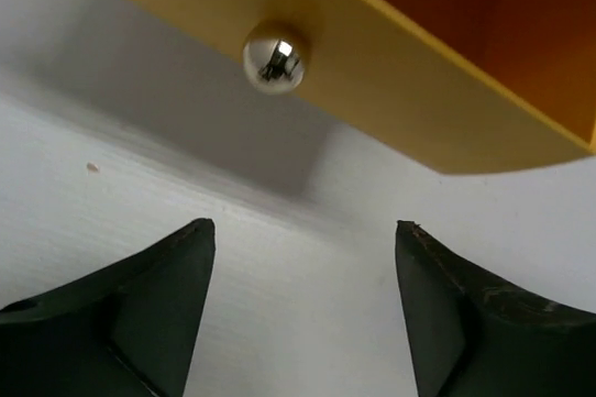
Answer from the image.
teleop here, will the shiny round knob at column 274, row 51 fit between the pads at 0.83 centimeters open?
no
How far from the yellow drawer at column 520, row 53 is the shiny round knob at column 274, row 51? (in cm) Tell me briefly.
About 12.5 centimeters apart.
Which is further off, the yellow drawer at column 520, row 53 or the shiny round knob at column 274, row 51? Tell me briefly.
The yellow drawer is more distant.
